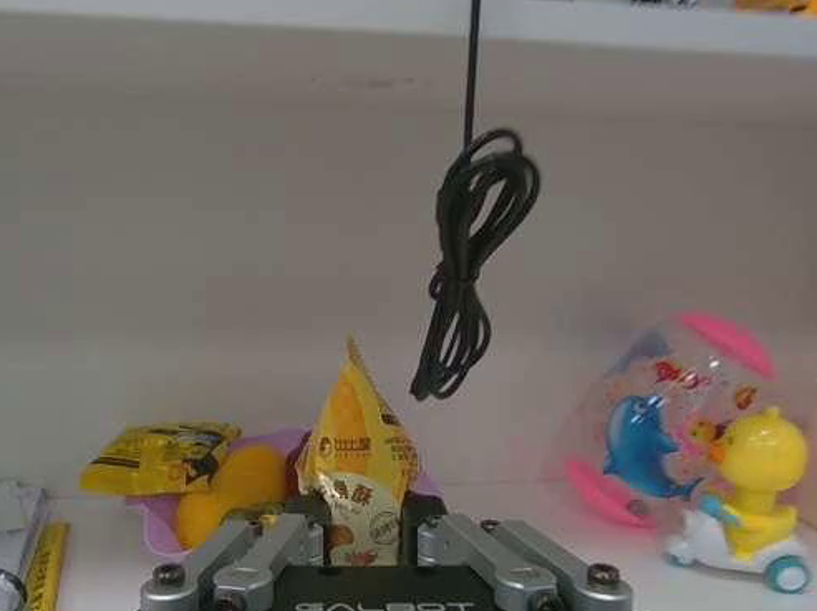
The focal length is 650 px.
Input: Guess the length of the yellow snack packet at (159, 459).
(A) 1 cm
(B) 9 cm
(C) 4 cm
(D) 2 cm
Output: B
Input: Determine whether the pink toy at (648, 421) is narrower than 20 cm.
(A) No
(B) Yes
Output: B
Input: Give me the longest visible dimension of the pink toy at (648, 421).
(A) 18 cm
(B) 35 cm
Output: A
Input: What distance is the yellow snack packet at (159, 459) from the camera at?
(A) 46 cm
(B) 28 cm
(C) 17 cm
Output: A
